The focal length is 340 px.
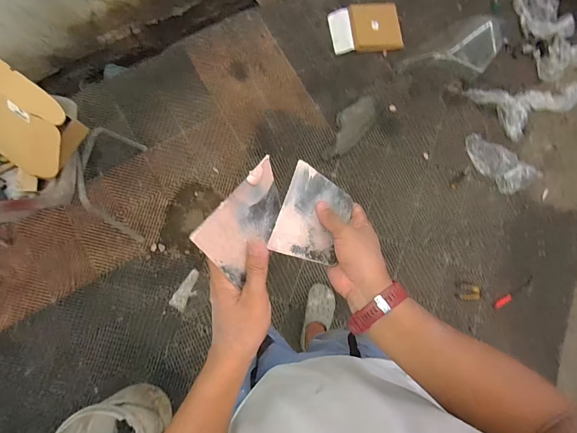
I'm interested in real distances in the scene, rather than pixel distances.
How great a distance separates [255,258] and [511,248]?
1513 mm

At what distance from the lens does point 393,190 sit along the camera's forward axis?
1516 mm

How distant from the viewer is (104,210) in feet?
4.996

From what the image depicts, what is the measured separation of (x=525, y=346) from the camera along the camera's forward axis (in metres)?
1.391

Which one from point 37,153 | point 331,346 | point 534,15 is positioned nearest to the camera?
point 331,346

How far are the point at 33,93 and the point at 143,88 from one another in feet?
2.512

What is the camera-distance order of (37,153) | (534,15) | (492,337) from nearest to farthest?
1. (37,153)
2. (492,337)
3. (534,15)

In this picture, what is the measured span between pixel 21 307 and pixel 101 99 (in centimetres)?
95.9

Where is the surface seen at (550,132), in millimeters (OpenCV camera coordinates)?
(1312, -419, 1575)

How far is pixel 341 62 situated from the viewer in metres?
1.619

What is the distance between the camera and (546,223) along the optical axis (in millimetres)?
1458

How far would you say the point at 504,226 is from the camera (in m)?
1.478

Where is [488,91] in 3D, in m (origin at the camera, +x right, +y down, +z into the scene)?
(0.977, -0.609, 1.561)

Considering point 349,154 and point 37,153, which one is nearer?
point 37,153

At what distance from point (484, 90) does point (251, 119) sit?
113.9 cm

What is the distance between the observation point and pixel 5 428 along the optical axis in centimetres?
143.2

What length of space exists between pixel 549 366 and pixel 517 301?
297mm

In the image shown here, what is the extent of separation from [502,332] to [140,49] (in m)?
2.191

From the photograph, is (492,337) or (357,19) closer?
(492,337)

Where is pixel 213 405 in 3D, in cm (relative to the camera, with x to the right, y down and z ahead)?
(-7.6, 19.5, 35.3)

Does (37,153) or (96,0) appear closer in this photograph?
(37,153)

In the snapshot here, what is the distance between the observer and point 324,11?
1.688 meters

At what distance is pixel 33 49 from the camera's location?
5.068ft
